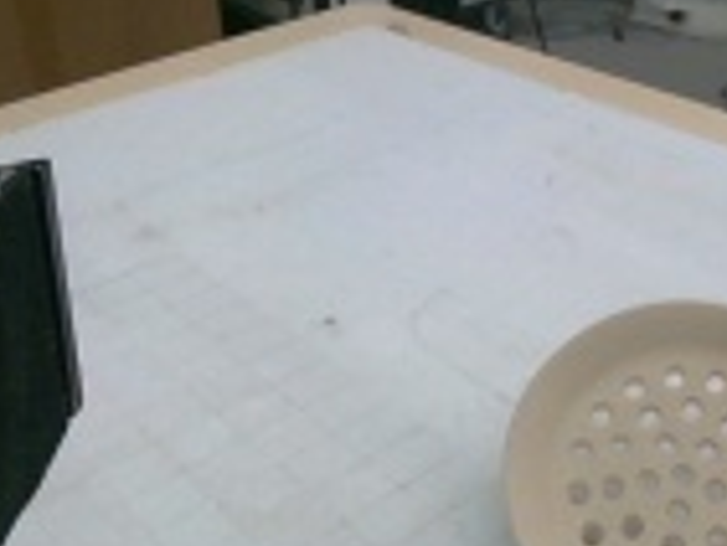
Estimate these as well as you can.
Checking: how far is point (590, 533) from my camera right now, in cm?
32.8 cm

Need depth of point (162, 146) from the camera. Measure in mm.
640 mm

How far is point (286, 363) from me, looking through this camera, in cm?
44.0 cm

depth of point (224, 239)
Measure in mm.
534 mm

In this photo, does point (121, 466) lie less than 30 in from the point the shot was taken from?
yes

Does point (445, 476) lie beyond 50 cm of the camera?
no

